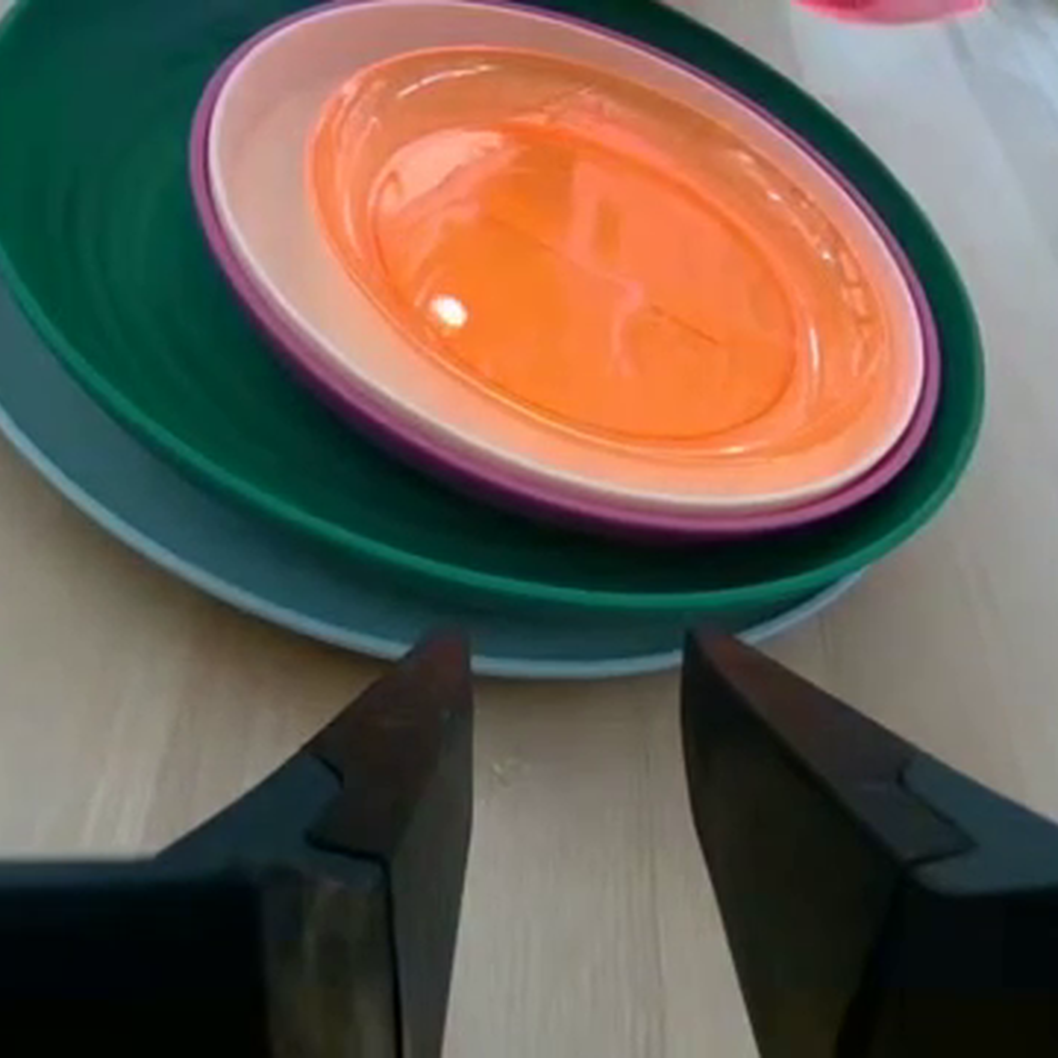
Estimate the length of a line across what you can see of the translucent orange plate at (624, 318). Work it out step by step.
Real size ≈ 16.7 cm
Edges: (212, 153), (920, 361)
Size in the image = √((920 - 212)² + (361 - 153)²) = 738 px
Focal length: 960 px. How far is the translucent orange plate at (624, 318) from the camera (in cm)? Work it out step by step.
Depth = focal length × real size / size in the image = 960 × 16.7 / 738 = 21.7 cm
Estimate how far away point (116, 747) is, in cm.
16.5
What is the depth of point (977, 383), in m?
0.225
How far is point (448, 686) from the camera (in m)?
0.087
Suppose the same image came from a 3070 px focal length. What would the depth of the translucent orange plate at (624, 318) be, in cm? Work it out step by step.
Depth = focal length × real size / size in the image = 3070 × 16.7 / 738 = 69.5 cm
